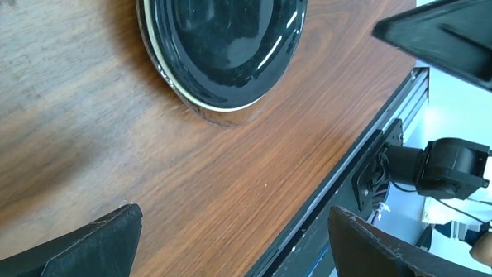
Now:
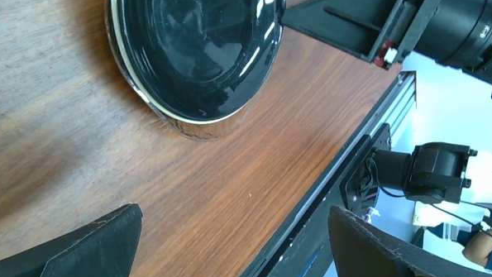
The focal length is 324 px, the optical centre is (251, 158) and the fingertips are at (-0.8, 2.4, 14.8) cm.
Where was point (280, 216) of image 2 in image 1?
[294, 207]
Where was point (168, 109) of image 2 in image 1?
[191, 95]
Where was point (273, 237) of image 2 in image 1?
[286, 228]
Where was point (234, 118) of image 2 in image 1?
[254, 107]
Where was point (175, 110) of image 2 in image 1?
[198, 96]
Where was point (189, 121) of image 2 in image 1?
[211, 107]
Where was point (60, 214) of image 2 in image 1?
[88, 195]
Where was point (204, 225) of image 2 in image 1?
[221, 212]
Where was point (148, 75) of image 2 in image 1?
[175, 61]
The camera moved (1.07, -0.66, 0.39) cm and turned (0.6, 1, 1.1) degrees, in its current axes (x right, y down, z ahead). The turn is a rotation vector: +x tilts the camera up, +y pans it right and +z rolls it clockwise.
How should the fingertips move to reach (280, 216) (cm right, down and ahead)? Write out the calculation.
Same point in image 1: (294, 207)
Lens distortion: small
Corrected for the turn = (294, 207) rotated by (-0.6, -1, -1.1) degrees = (289, 210)
Parallax in x = 289 - 280 = 9 px, too small to triangulate
Depth by eye ≈ 38.0 cm
Right of the camera = (x - centre x) × depth / focal length = (280 - 251) × 38.0 / 324 = 3.4 cm
Down from the camera = (y - centre y) × depth / focal length = (216 - 158) × 38.0 / 324 = 6.8 cm
Offset = (right, down, depth) - fingertips = (3.4, 6.8, 38.0) - (-0.8, 2.4, 14.8) = (4.2, 4.4, 23.2) cm
Would closing now pinch that exact spot? no
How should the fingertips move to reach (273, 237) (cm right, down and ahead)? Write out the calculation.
Same point in image 1: (286, 228)
Lens distortion: small
Corrected for the turn = (286, 228) rotated by (-0.6, -1, -1.1) degrees = (282, 231)
Parallax in x = 282 - 273 = 9 px, too small to triangulate
Depth by eye ≈ 37.5 cm
Right of the camera = (x - centre x) × depth / focal length = (273 - 251) × 37.5 / 324 = 2.5 cm
Down from the camera = (y - centre y) × depth / focal length = (237 - 158) × 37.5 / 324 = 9.1 cm
Offset = (right, down, depth) - fingertips = (2.5, 9.1, 37.5) - (-0.8, 2.4, 14.8) = (3.3, 6.7, 22.7) cm
Would closing now pinch that exact spot? no
